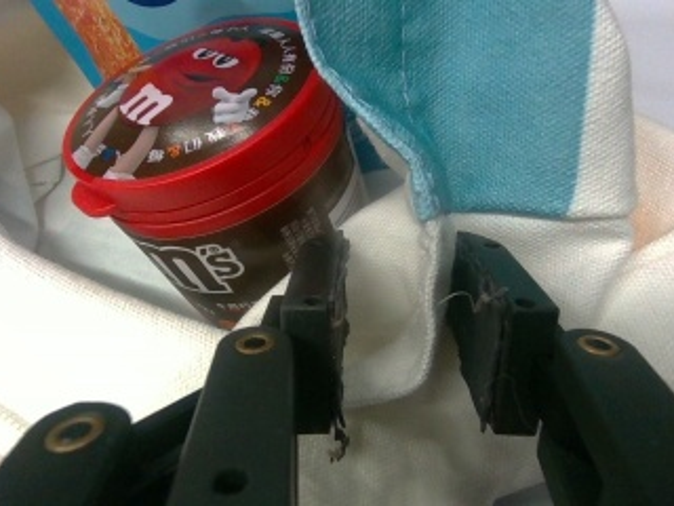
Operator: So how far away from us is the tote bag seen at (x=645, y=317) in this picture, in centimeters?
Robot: Close to 9.7 cm.
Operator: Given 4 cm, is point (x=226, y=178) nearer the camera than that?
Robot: No.
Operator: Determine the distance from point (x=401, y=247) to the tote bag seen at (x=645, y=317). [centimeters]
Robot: Just about 5.6 cm.
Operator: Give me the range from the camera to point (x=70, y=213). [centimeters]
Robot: Maybe 22.1 cm.
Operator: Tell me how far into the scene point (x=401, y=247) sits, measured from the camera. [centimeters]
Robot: Estimated at 9.5 cm.
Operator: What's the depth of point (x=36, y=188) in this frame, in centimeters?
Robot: Roughly 23.0 cm from the viewpoint.
